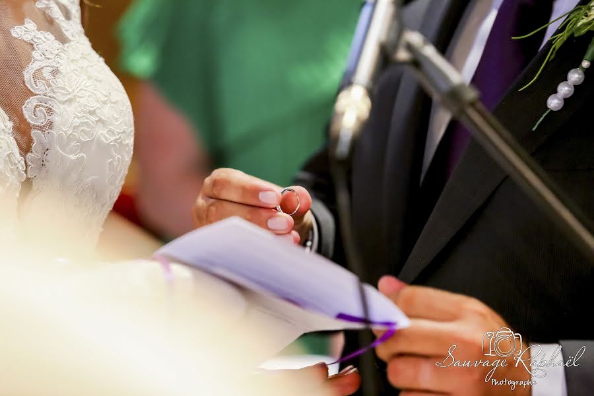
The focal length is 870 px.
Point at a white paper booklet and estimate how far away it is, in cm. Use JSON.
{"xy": [282, 282], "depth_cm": 66.9}
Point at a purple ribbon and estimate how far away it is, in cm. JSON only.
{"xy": [373, 344], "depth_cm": 68.7}
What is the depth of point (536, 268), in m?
0.958
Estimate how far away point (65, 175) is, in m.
1.013
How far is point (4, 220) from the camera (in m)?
0.930
